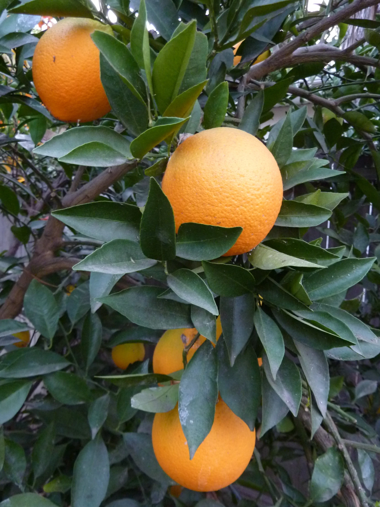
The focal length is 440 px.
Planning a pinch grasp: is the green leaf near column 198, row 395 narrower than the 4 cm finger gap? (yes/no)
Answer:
Yes.
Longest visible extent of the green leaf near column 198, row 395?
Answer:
Roughly 8.5 cm.
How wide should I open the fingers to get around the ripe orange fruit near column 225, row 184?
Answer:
Roughly 7.7 cm.
